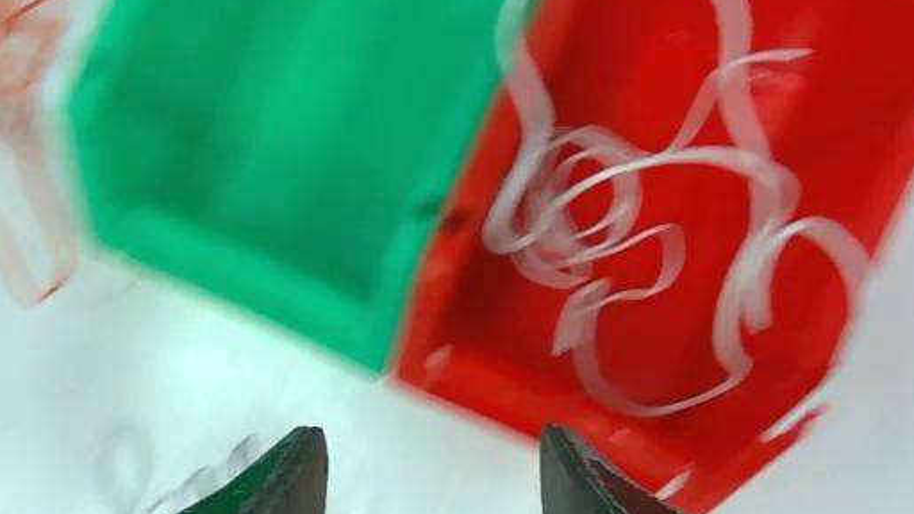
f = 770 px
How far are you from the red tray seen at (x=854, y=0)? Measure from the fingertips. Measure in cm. approximately 19 centimetres
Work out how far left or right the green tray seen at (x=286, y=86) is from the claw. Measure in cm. 6 centimetres to the left
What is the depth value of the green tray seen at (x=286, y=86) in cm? approximately 31 centimetres
